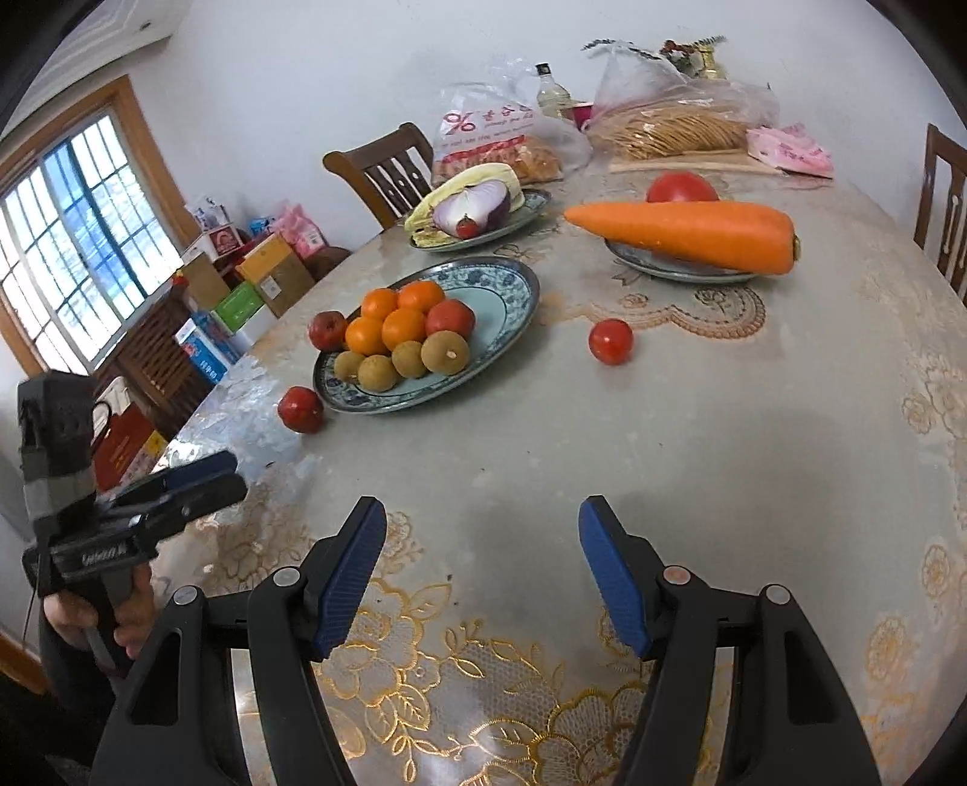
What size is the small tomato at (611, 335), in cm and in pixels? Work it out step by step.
Physical span ~ 2.5 cm
Opposite edges: (611, 318), (611, 366)
Span in the image = 366 - 318 = 48 px
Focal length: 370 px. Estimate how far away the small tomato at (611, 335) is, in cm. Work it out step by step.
Depth = focal length * physical span / span in the image = 370 * 2.5 / 48 = 19.3 cm
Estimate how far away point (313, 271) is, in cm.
165.5
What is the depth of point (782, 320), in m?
0.170
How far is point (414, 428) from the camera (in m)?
0.211
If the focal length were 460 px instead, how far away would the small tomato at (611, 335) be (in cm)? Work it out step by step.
Depth = focal length * physical span / span in the image = 460 * 2.5 / 48 = 24.0 cm
